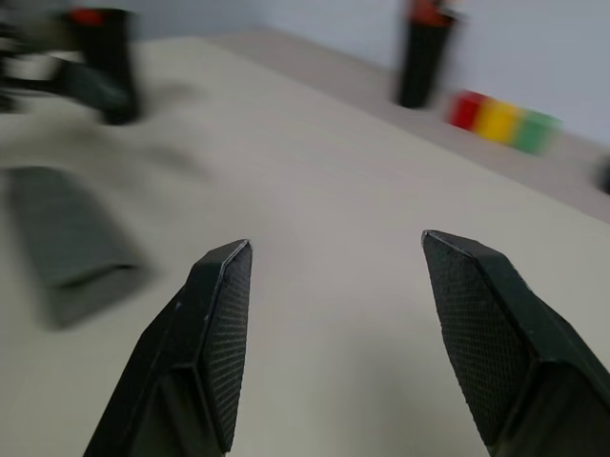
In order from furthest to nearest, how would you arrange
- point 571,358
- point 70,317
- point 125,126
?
1. point 125,126
2. point 70,317
3. point 571,358

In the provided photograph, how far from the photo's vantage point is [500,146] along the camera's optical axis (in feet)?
1.583

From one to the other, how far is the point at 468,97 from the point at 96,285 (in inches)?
19.09

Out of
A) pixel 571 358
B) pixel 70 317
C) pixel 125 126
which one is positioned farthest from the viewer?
pixel 125 126

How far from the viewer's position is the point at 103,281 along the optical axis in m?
0.269

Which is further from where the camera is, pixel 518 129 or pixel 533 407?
pixel 518 129

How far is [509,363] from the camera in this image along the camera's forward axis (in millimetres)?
62

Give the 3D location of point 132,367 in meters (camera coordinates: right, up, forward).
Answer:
(-0.027, -0.023, 0.061)

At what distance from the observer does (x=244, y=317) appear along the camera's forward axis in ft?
0.290

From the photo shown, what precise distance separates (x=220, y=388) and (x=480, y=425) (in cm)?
5.0

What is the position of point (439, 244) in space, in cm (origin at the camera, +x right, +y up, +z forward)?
(3.4, -0.4, 9.2)

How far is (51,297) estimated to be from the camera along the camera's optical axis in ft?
0.802

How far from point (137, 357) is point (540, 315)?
0.067m

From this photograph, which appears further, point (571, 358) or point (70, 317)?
point (70, 317)

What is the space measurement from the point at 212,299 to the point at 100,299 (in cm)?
22.9

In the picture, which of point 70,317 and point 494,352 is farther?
point 70,317

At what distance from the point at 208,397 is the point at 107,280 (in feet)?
0.793

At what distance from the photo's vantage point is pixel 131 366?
6.1cm

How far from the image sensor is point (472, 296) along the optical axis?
2.90 inches

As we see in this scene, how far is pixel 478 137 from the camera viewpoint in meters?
0.497

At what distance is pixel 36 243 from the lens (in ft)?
0.861

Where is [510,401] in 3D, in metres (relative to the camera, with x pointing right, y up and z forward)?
(0.035, -0.029, 0.063)
